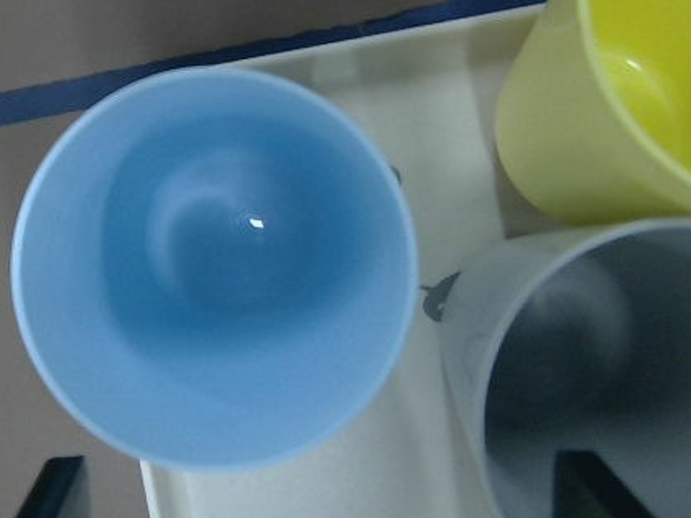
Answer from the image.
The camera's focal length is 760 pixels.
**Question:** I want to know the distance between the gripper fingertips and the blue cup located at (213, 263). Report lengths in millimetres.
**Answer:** I estimate 73 millimeters.

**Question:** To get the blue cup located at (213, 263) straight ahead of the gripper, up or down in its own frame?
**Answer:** You'd move up.

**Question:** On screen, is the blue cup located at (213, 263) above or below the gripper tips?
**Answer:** In the image, the blue cup located at (213, 263) is above the gripper tips.

